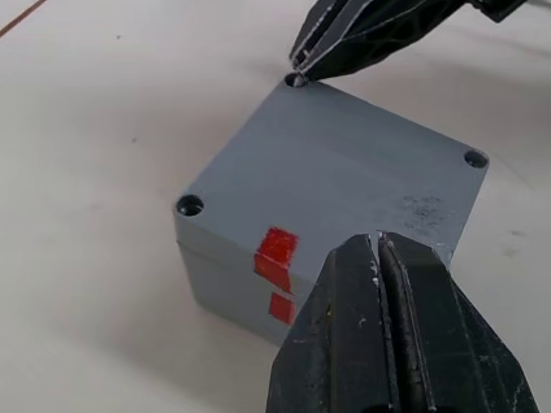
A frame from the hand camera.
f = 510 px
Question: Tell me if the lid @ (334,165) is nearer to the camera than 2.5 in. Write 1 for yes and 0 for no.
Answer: 0

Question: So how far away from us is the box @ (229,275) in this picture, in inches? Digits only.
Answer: 6

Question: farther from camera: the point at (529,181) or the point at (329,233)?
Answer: point at (529,181)

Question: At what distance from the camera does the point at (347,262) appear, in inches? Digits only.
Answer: 3

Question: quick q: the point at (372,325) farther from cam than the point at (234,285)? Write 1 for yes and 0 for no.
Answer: 0

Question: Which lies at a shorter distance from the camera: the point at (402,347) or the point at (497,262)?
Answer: point at (402,347)

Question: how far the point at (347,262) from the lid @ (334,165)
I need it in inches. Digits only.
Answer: 3

